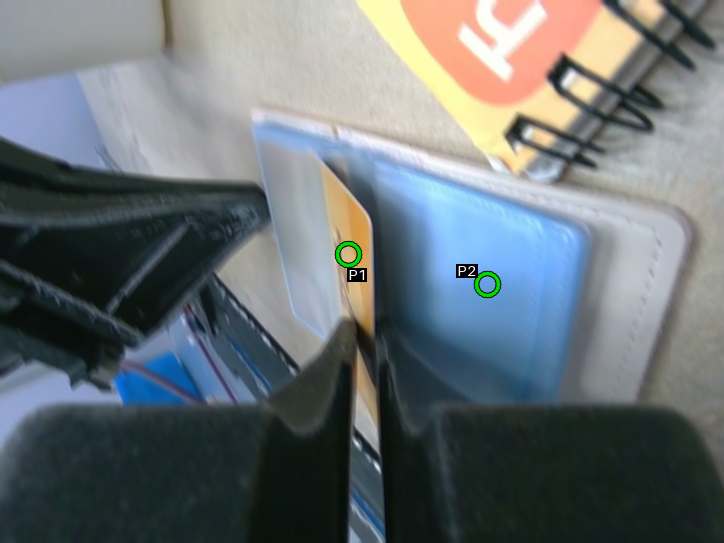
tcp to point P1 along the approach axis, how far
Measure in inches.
About 0.4 inches.
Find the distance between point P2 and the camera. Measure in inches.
About 4.3 inches.
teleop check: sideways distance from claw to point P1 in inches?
0.2 inches left.
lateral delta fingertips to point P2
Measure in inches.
1.2 inches right.
